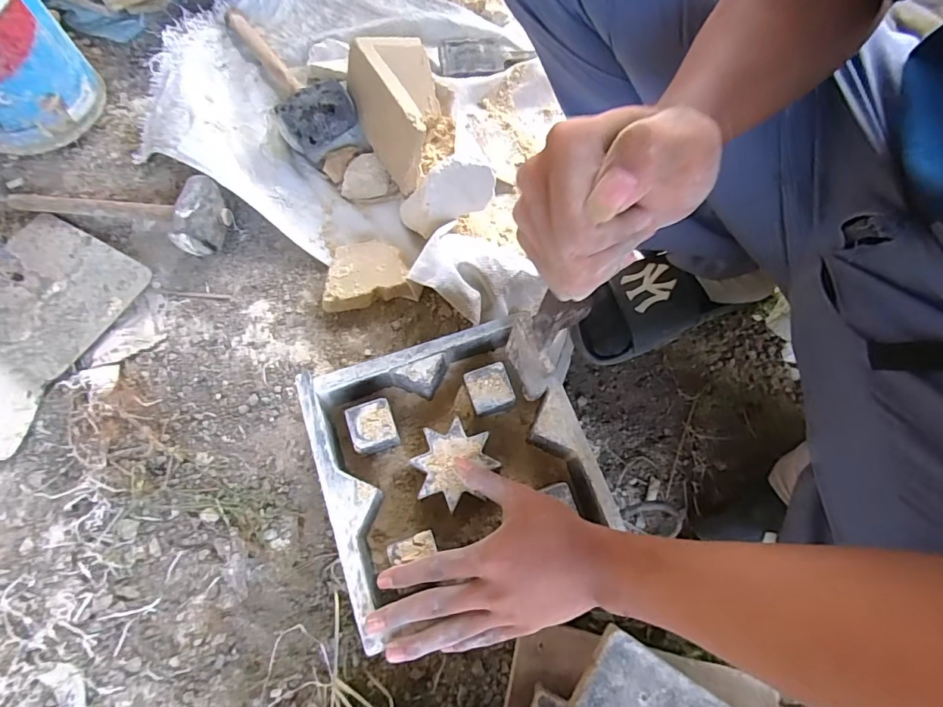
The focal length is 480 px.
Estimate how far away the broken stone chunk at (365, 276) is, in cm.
61.0
